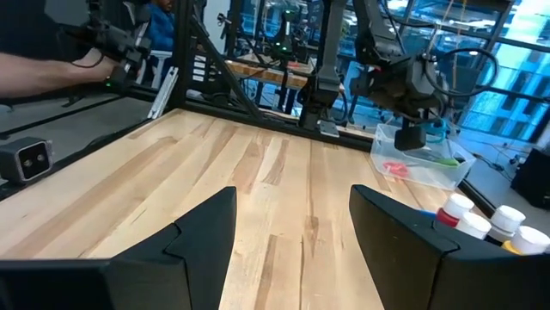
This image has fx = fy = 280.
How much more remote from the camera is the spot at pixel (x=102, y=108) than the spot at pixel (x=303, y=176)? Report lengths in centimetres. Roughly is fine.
231
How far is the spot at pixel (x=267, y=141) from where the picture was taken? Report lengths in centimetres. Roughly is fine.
67
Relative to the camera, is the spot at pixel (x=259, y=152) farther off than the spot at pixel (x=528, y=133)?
no
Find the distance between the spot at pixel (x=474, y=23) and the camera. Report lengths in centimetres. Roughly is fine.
358
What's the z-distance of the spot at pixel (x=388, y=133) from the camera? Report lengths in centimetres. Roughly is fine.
69
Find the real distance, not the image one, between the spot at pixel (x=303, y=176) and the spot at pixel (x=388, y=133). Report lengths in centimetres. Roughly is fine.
29
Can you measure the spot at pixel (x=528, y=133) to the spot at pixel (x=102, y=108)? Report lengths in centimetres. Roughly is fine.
542
